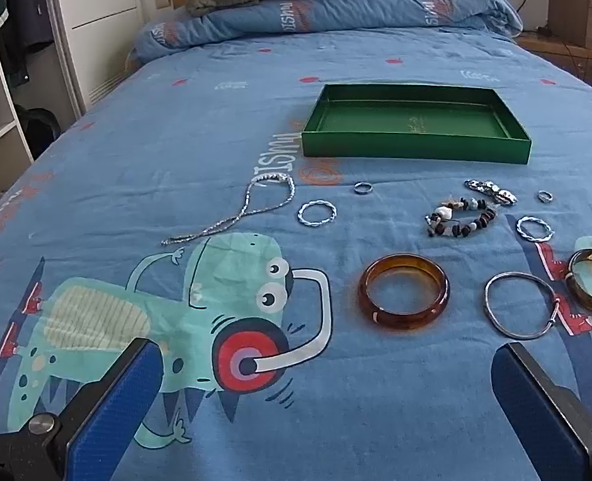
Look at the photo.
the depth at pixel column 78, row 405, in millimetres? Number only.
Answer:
77
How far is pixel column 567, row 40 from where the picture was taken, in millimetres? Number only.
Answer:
1409
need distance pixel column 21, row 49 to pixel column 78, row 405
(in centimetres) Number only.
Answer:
155.8
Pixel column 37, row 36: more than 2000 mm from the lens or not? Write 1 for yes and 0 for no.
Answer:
0
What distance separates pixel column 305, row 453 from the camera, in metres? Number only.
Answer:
0.229
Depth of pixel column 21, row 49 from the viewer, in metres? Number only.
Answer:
1.040
